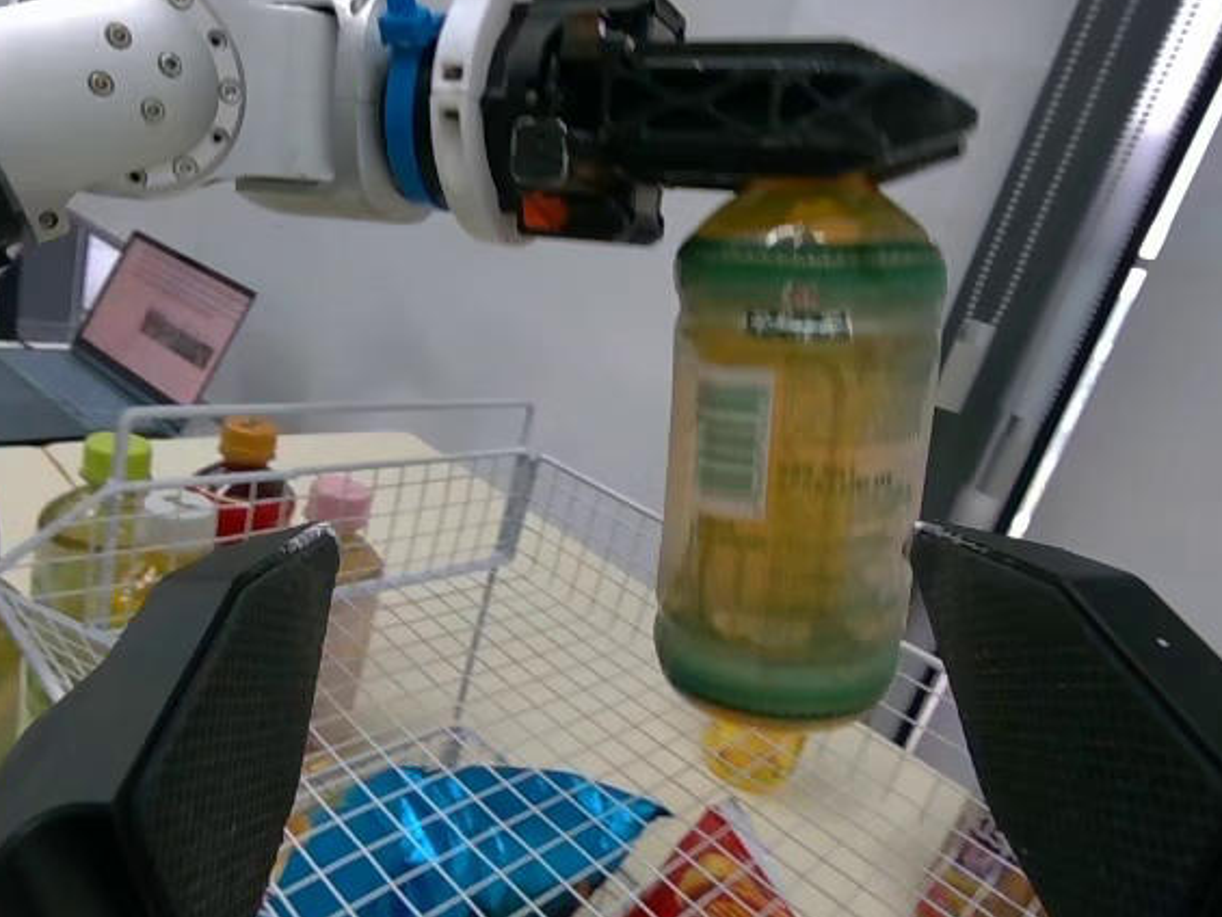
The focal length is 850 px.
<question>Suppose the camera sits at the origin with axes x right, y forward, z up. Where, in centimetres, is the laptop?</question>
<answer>[-53.2, 110.0, 17.3]</answer>
